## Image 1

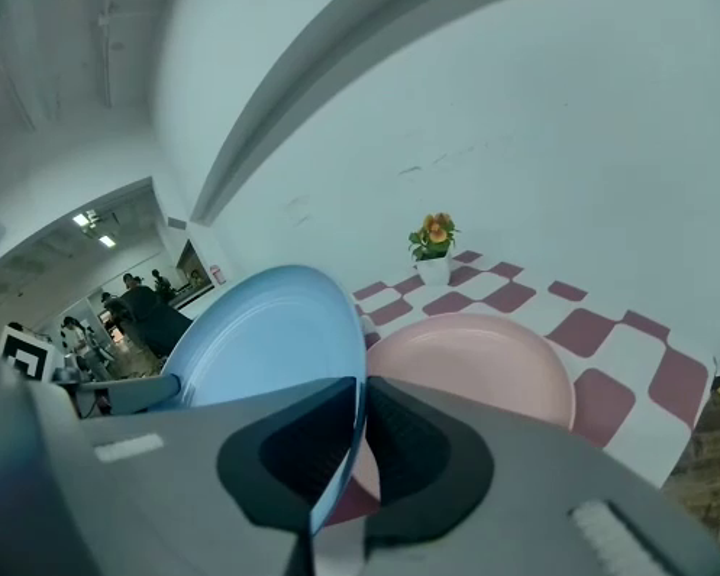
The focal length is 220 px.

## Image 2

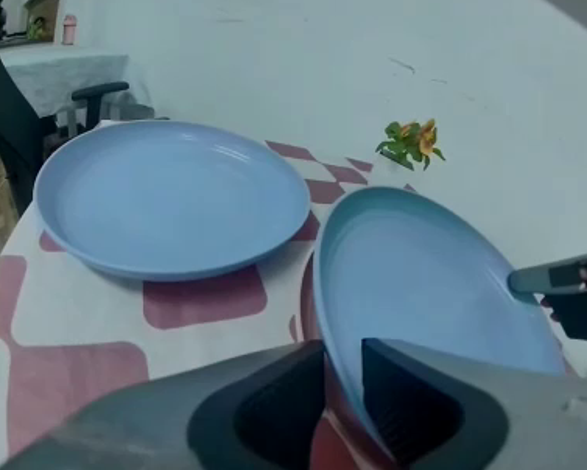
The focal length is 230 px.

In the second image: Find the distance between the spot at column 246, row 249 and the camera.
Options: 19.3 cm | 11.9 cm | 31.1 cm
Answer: 19.3 cm
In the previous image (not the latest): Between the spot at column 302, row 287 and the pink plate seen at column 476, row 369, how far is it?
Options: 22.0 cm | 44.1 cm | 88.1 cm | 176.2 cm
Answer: 22.0 cm
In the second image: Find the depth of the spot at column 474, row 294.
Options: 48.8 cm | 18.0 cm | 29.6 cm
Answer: 18.0 cm
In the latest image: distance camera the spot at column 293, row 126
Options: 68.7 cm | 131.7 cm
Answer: 68.7 cm
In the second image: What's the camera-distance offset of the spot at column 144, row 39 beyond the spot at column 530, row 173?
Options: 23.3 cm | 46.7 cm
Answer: 46.7 cm
